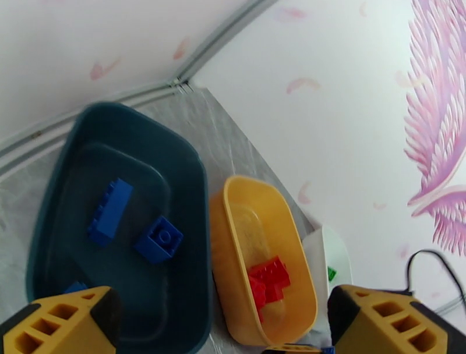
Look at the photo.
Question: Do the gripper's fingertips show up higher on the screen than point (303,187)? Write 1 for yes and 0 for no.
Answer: 0

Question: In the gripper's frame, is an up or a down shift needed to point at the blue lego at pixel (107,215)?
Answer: Down

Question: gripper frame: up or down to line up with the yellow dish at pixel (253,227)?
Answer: Down

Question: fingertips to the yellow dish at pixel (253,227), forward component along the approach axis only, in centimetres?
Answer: Approximately 28 cm

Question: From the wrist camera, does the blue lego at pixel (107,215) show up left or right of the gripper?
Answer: Left

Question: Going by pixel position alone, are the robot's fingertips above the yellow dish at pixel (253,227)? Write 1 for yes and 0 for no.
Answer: 0

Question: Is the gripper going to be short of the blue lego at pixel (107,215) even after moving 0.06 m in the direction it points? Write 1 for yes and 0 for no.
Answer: 1

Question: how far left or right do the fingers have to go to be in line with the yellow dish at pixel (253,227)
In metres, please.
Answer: Right by 0.04 m

